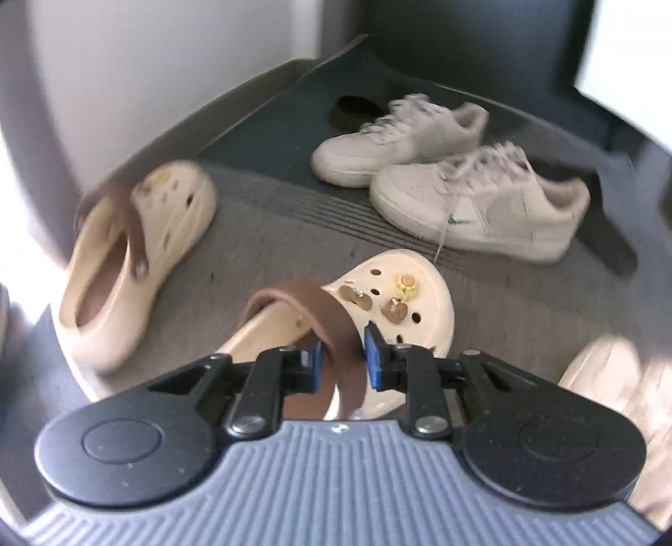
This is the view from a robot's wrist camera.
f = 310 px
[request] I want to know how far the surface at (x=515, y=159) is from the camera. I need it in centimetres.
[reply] Estimated at 30.2 centimetres.
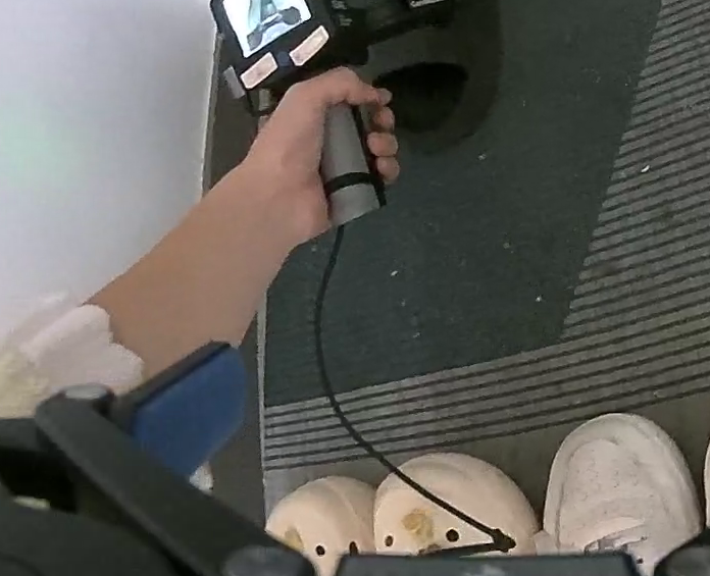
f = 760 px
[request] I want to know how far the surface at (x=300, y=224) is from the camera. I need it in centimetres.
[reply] Estimated at 45.4 centimetres.
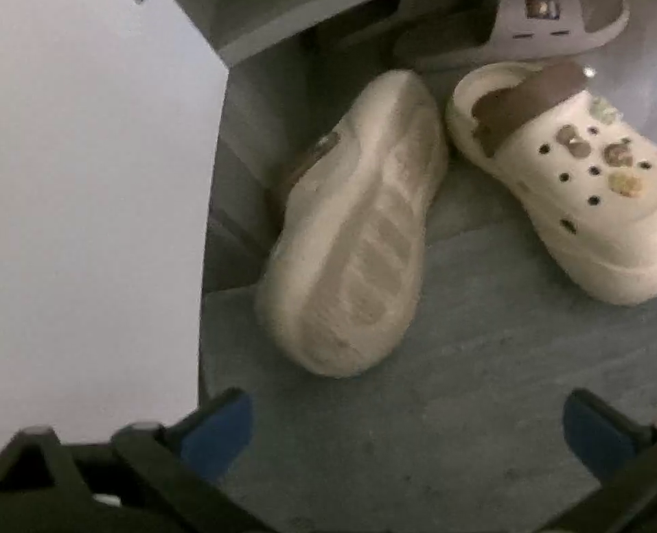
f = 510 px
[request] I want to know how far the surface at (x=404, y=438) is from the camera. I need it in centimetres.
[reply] Estimated at 30.8 centimetres.
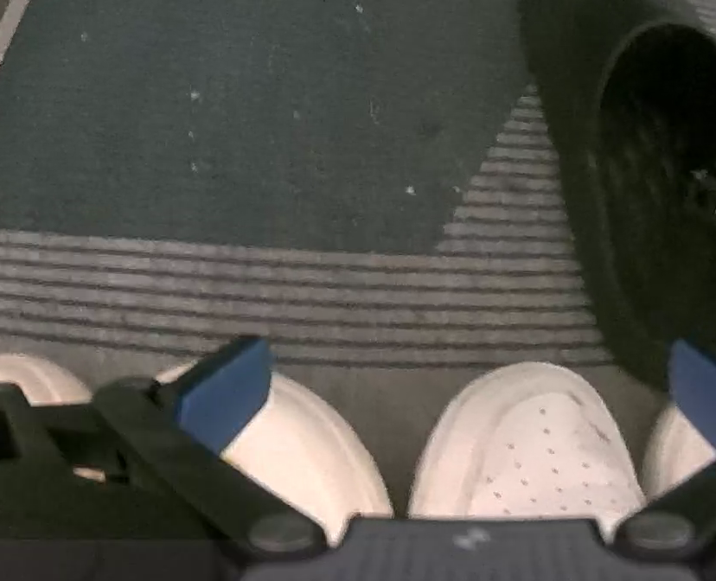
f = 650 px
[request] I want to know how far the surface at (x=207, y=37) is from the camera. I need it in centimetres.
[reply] Estimated at 37.9 centimetres.
